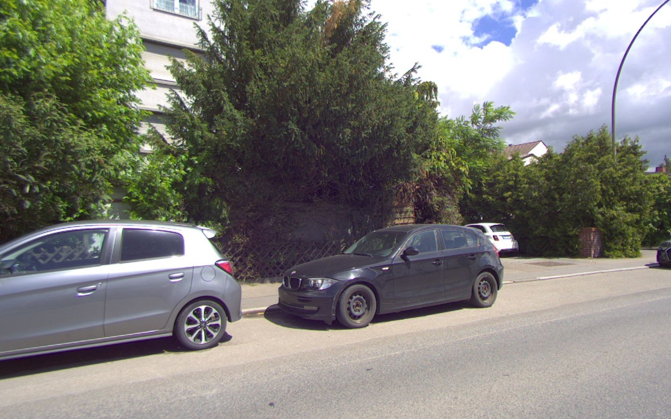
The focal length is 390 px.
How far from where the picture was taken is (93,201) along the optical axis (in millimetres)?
7323

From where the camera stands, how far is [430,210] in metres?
12.3

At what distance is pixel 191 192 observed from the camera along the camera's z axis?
8372 millimetres

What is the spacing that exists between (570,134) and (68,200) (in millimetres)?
18583

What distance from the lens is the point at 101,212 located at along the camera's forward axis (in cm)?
884

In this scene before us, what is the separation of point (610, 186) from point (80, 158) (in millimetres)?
18068

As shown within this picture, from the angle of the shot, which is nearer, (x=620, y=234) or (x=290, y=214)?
(x=290, y=214)

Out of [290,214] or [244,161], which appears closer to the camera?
[244,161]

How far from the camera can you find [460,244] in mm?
7094

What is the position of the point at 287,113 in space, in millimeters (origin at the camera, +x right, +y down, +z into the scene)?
(-999, -1925, 8153)

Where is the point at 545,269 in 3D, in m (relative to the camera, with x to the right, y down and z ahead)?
(6.07, 1.67, 11.46)

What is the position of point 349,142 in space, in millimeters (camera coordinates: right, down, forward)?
(307, -1428, 8690)

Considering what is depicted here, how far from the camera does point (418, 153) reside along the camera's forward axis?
1164 centimetres

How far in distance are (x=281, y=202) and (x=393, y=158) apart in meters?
2.84

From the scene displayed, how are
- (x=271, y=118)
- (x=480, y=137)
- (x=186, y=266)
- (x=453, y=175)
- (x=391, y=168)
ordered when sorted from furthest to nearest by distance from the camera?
(x=480, y=137)
(x=453, y=175)
(x=391, y=168)
(x=271, y=118)
(x=186, y=266)

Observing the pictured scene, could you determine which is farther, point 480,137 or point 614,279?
point 480,137

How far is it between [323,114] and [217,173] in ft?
8.36

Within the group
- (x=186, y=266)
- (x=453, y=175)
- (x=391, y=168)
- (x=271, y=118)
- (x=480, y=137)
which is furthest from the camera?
(x=480, y=137)

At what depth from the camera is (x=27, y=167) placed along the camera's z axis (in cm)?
672

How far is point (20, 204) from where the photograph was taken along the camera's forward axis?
7.09 metres

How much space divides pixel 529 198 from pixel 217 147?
14909mm

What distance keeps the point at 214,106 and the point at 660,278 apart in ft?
38.1

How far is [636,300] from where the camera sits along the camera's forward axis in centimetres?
722
